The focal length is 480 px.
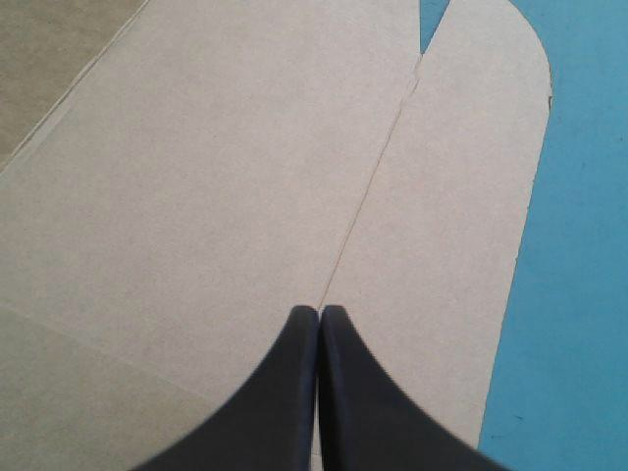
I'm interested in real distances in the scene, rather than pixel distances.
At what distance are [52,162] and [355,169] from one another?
17.9cm

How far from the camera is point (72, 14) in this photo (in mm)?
321

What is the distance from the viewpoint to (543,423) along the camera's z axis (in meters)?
0.259

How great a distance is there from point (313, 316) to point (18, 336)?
195 millimetres

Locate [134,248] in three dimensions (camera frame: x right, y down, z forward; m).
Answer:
(-0.097, 0.020, 0.265)

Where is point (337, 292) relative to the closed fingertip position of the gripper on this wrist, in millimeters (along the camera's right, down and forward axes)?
(13, 13, 151)

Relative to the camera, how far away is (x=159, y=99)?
308mm

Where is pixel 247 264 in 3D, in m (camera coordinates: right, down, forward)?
(-0.036, 0.029, 0.272)

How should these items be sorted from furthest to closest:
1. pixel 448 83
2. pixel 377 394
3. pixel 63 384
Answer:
pixel 448 83 → pixel 63 384 → pixel 377 394

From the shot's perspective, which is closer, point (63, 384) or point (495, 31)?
point (63, 384)

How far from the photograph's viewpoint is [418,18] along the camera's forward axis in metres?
0.380

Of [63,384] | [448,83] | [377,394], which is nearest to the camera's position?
[377,394]

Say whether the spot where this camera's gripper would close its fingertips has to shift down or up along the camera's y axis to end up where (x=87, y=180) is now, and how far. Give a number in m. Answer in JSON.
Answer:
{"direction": "up", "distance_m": 0.051}

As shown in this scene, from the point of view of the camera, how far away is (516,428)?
0.841 ft

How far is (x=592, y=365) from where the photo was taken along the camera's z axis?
0.277m

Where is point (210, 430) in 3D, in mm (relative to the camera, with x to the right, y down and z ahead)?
(-14, 31, 69)

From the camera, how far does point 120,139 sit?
0.292 m

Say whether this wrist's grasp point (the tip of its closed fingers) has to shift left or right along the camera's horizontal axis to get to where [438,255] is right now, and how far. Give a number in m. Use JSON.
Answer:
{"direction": "right", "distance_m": 0.075}

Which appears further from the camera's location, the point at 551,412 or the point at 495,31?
the point at 495,31

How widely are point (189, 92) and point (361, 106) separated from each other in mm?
115

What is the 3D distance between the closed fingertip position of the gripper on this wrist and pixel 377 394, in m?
0.043

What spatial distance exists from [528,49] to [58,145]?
1.121 feet

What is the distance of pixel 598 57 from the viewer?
38.8cm

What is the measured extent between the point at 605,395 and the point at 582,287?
62 mm

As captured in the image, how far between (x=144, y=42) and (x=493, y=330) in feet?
0.929

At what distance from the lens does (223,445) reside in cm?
6.4
